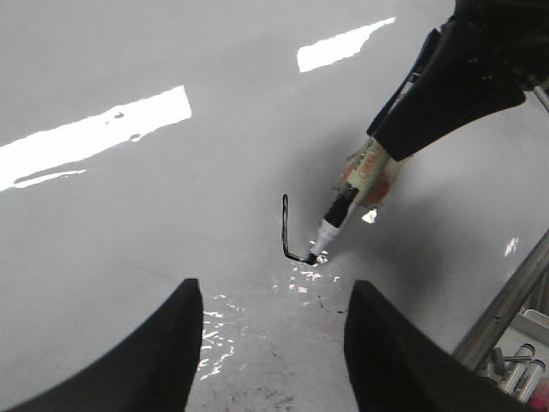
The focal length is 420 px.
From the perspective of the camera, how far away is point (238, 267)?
25.1 centimetres

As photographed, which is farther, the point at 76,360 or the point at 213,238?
the point at 213,238

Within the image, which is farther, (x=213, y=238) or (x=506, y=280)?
(x=506, y=280)

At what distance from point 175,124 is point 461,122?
168mm

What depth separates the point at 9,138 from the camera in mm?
218

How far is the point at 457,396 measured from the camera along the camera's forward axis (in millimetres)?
66

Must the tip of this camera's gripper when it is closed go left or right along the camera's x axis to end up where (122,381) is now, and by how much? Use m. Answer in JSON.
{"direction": "left", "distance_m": 0.023}

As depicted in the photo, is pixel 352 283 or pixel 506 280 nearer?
pixel 352 283

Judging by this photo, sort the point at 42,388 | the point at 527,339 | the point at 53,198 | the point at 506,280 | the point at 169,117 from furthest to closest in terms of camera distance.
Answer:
the point at 527,339 → the point at 506,280 → the point at 169,117 → the point at 53,198 → the point at 42,388

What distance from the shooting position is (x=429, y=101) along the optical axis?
0.230 metres

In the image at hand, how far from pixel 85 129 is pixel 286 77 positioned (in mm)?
161

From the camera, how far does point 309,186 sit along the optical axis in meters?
0.301

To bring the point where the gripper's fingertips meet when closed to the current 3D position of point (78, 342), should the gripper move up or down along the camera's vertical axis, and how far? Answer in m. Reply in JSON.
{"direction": "down", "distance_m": 0.039}

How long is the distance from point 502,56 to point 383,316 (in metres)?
0.180

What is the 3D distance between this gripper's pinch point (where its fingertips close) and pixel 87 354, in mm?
129

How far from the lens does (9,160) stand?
215mm

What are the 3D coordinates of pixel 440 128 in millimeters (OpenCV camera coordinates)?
(91, -33, 233)

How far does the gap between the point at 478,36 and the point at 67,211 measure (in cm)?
22.6

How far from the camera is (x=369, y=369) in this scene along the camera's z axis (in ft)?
0.306

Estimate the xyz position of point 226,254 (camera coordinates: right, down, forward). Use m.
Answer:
(-0.029, 0.039, 0.251)

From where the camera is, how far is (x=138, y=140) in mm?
252

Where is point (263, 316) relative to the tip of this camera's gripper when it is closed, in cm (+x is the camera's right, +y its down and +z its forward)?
(-0.6, 4.1, 13.0)

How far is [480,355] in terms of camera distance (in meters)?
0.306

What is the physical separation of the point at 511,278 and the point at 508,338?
0.205 metres

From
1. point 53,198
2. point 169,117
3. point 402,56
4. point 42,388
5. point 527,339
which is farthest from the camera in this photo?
point 527,339

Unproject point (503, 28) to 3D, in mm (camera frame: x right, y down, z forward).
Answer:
(112, -78, 209)

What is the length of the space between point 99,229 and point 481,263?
0.299 meters
